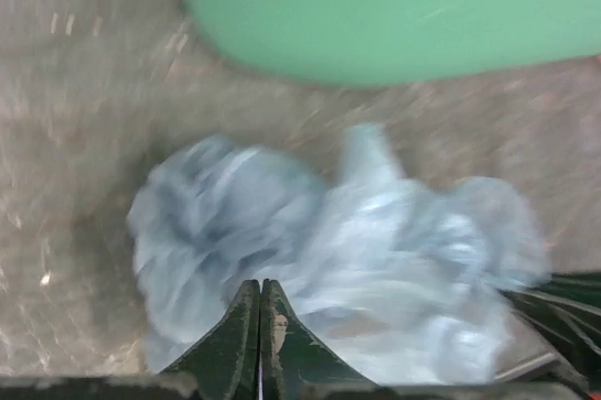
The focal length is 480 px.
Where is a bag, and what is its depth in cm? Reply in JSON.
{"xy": [366, 233], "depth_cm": 22.3}
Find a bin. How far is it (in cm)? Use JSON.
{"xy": [453, 23], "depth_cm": 17.4}
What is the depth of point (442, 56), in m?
0.219
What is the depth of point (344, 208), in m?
0.220
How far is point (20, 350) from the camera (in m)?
0.245
